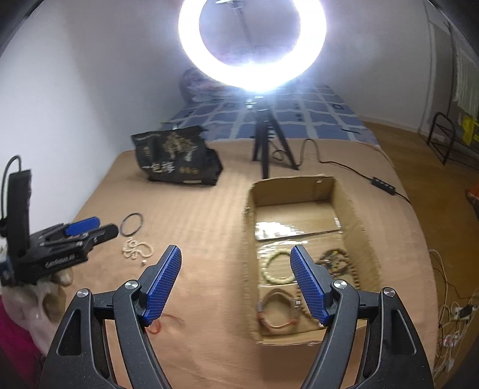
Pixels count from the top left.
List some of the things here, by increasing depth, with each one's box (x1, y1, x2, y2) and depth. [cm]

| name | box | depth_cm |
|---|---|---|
| beaded bracelet | [316, 248, 360, 289] | 25.2 |
| beaded bracelet | [261, 249, 296, 285] | 25.5 |
| cardboard box | [244, 176, 381, 345] | 32.6 |
| black tripod | [248, 97, 299, 179] | 34.0 |
| black plastic bag | [131, 126, 223, 185] | 41.8 |

